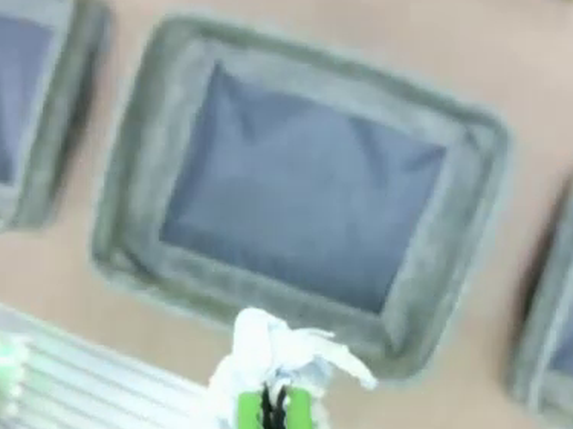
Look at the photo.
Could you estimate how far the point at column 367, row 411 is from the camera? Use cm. 48.5 centimetres.
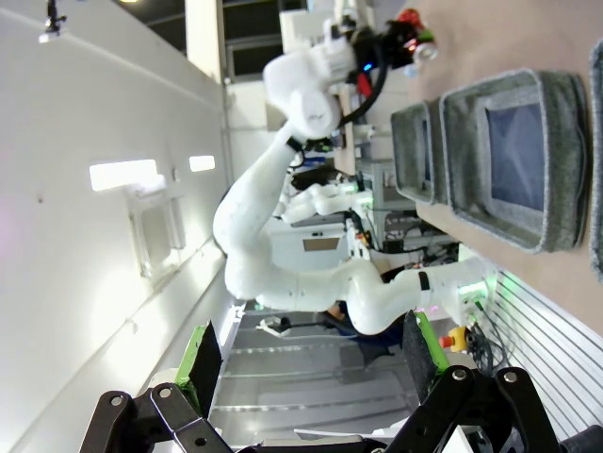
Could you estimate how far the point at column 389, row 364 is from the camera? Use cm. 377.7 centimetres.
